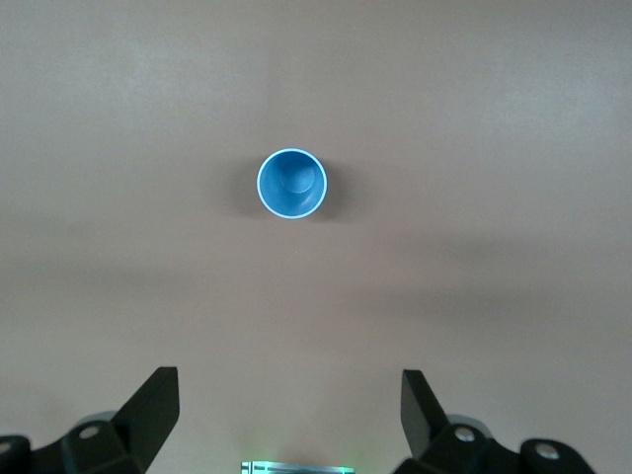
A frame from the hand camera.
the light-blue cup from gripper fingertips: 392 millimetres.
